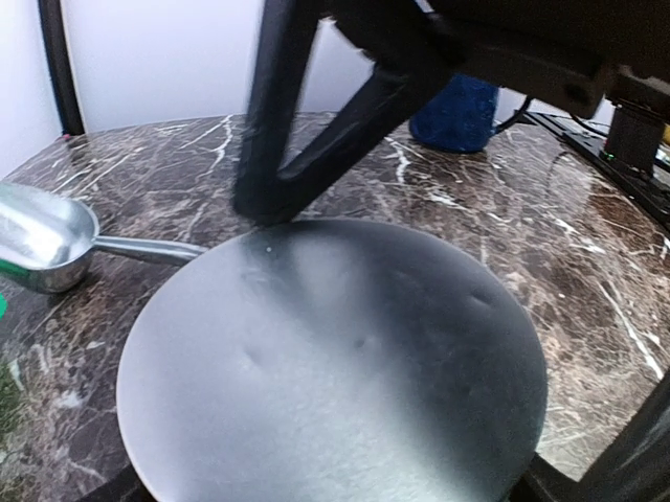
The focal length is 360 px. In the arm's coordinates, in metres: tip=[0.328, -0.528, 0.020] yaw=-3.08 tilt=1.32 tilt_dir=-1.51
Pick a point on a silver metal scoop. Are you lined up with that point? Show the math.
Silver metal scoop: pixel (49, 232)
Spot straight below the gripper: (335, 442)
Error right in the picture ~ -0.160 m
Error up in the picture ~ 0.094 m
Picture right, in the arm's axes = (cos(yaw), sin(yaw)) = (cos(-3.08), sin(-3.08)) = (-0.998, -0.062)
Picture up, in the arm's axes = (-sin(yaw), cos(yaw)) = (0.062, -0.998)
Move = error right * picture right + error up * picture up = -0.160 * (-0.998, -0.062) + 0.094 * (0.062, -0.998) = (0.166, -0.084) m
Goal = tip + move = (0.328, -0.528) + (0.166, -0.084) = (0.494, -0.612) m
Distance to move = sqrt(0.166**2 + (-0.084)**2) = 0.186 m
Lined up (within 0.02 m)? 0.186 >= 0.02, so no
